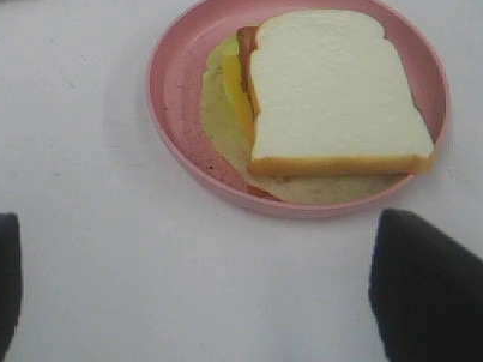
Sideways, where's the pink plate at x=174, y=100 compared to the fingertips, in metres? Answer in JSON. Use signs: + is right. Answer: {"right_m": -0.010}
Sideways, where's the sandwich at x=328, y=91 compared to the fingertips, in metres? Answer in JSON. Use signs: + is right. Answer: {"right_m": 0.091}
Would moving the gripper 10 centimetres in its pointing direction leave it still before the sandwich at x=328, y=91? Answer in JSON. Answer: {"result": true}
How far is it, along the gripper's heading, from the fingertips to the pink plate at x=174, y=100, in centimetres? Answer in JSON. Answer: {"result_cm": 31.5}
